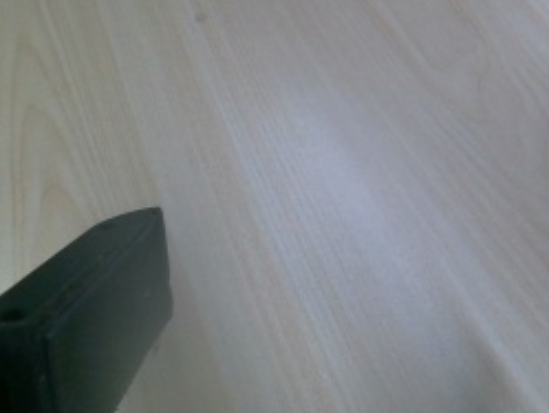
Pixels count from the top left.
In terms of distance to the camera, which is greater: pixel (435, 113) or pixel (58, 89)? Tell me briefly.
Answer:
Pixel (58, 89) is further.
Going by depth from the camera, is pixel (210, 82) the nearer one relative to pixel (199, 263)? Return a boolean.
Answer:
False
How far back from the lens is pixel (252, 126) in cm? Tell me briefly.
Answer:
About 19.4 centimeters from the camera.
